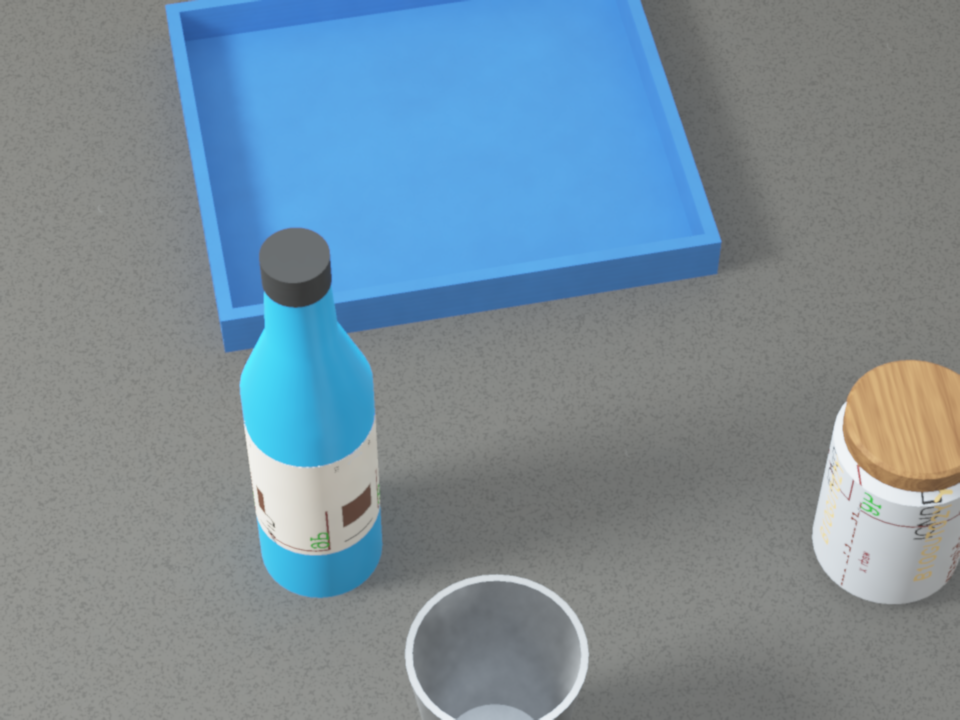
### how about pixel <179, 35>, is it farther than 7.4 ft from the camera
No

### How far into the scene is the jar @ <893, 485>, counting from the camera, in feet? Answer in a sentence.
The z-distance from the camera to the jar @ <893, 485> is 3.6 ft.

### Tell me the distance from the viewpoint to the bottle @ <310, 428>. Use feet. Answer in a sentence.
The bottle @ <310, 428> appears at a camera distance of 3.5 ft.

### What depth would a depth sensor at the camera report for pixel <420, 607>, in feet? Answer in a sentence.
From the look of it, pixel <420, 607> is 3.9 ft from the camera.

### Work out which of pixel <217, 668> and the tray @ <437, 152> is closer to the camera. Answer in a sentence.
Of pixel <217, 668> and the tray @ <437, 152>, the shallower in depth is pixel <217, 668>.

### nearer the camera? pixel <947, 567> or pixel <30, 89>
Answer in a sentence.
Comparing how far pixel <947, 567> and pixel <30, 89> are from the camera, the nearer is pixel <947, 567>.

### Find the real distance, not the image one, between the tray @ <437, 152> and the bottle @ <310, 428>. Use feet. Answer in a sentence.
The tray @ <437, 152> and the bottle @ <310, 428> are 1.1 ft apart.

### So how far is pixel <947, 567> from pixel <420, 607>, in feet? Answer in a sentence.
Between pixel <947, 567> and pixel <420, 607>, the distance is 0.8 ft.

